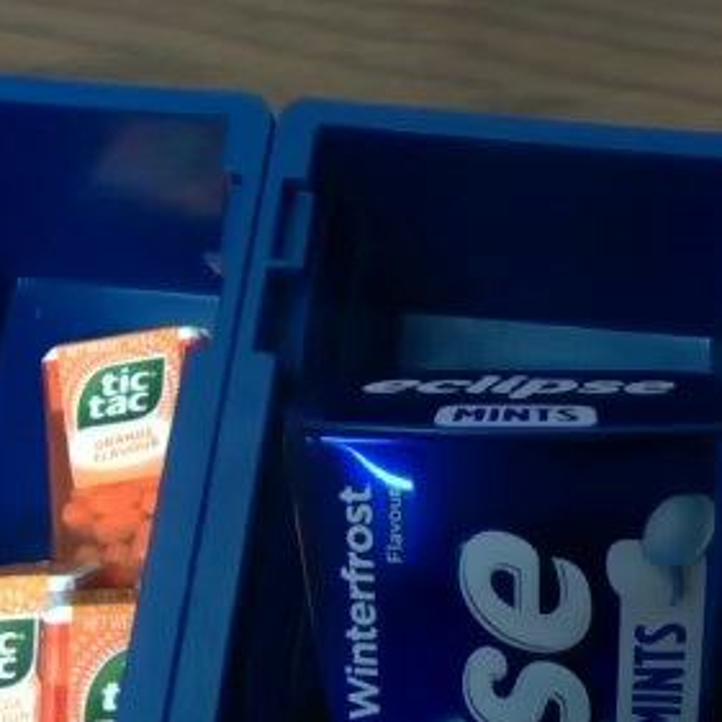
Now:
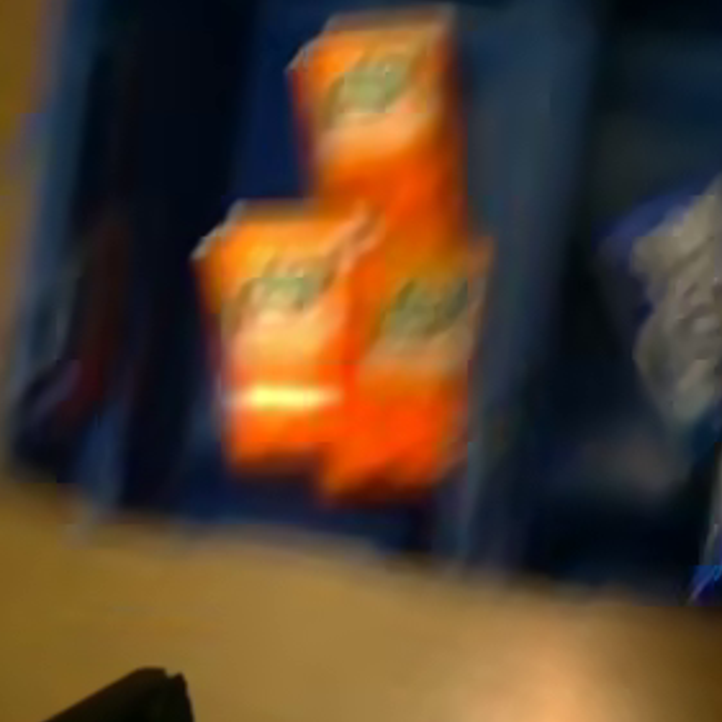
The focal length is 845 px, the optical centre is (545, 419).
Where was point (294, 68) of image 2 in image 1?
[50, 360]
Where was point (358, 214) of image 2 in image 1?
[86, 549]
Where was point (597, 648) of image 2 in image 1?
out of view
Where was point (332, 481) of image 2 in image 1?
out of view
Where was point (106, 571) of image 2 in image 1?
out of view
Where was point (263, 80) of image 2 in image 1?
[8, 385]
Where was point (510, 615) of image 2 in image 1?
out of view
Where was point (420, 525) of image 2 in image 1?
out of view
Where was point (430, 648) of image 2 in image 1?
out of view
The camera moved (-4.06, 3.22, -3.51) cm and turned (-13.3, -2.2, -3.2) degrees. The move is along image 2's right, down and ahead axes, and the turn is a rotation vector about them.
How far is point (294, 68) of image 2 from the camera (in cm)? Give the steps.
Match in image 1: (50, 360)
Lens distortion: small
Corrected for the turn = (50, 360) rotated by (13.3, 2.2, 3.2) degrees = (80, 132)
Shift in x = 80 - 294 = -214 px
Pixels from centre = 80 - 545 = -465 px
Depth = (focal length × move right - pixels from centre × move ahead) / shift = (845 × (-4.06) - (-465) × (-3.51)) / (-214) = (-3430.7 - 1632.15) / (-214) = -5062.85 / (-214) = 23.7 cm
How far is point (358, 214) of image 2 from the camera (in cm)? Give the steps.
Match in image 1: (86, 549)
Lens distortion: small
Corrected for the turn = (86, 549) rotated by (13.3, 2.2, 3.2) degrees = (128, 327)
Shift in x = 128 - 358 = -230 px
Pixels from centre = 128 - 545 = -417 px
Depth = (focal length × move right - pixels from centre × move ahead) / shift = (845 × (-4.06) - (-417) × (-3.51)) / (-230) = (-3430.7 - 1463.67) / (-230) = -4894.37 / (-230) = 21.3 cm
